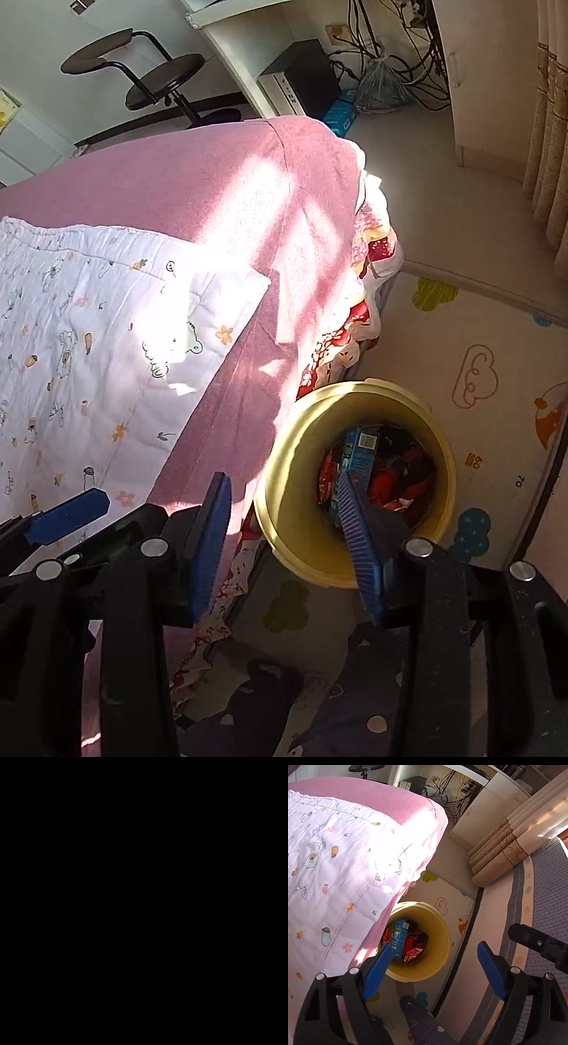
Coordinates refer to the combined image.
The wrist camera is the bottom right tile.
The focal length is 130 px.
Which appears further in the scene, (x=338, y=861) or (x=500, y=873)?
(x=500, y=873)

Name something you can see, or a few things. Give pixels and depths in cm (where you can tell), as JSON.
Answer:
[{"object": "grey patterned mattress", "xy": [553, 905]}, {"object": "yellow trash bin", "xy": [439, 929], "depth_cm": 53.0}, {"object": "blue nasal spray box", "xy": [400, 937], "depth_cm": 58.0}, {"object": "white patterned quilt", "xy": [316, 873]}, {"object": "pink sheet", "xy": [391, 793]}]

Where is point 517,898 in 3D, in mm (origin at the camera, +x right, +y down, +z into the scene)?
(385, -30, 479)

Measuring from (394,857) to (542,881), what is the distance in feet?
1.747

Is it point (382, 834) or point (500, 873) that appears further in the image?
point (500, 873)

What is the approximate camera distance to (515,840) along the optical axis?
0.516 meters

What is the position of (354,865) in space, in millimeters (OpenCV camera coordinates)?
(-115, -61, 177)

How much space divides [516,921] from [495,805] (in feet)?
2.372

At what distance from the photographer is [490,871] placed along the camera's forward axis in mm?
730

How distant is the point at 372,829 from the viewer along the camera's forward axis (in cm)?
20.0

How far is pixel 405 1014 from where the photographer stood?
1.416ft

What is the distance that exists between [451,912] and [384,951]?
2.455 ft

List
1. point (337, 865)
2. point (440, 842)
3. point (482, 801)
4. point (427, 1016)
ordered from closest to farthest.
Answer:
1. point (337, 865)
2. point (427, 1016)
3. point (482, 801)
4. point (440, 842)

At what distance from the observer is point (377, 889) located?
0.659 ft

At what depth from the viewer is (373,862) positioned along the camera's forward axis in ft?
0.636

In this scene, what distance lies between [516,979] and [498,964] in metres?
0.020

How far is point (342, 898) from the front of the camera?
0.165 metres

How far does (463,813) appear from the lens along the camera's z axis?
0.794 metres
